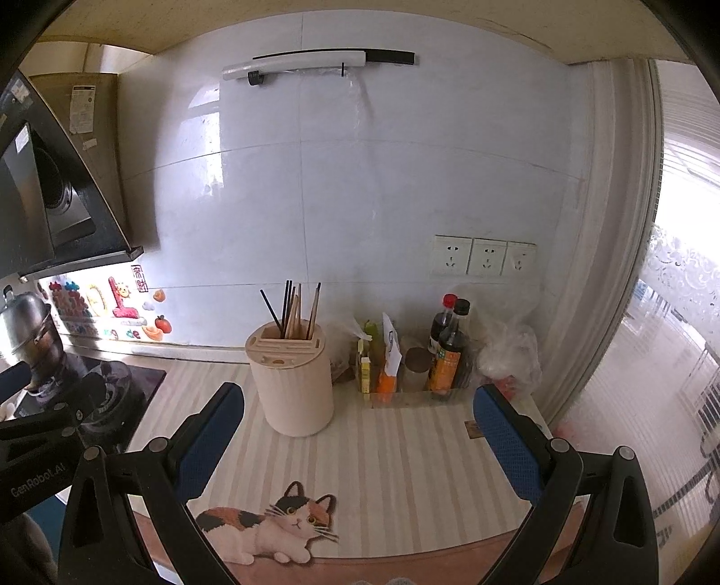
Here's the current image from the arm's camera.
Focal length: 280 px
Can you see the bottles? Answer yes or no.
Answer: yes
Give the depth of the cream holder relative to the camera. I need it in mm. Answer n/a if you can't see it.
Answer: 386
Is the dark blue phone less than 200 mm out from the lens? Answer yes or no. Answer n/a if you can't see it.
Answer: n/a
